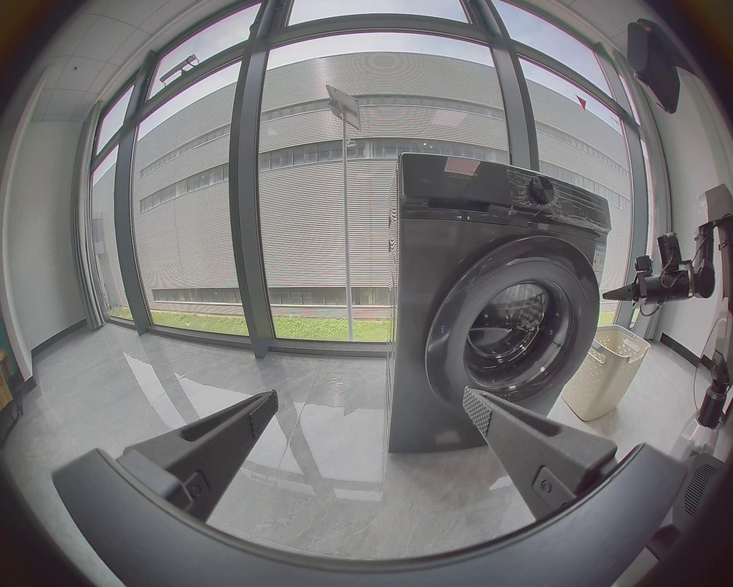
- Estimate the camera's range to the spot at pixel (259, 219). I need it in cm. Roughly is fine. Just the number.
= 99
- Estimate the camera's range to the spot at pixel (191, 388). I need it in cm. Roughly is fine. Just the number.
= 76
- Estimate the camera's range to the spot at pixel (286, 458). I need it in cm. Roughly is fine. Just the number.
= 52
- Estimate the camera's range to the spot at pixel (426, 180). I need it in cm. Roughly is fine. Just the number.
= 31
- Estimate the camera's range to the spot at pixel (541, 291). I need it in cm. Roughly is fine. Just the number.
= 37
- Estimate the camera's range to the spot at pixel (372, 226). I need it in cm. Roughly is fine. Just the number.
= 97
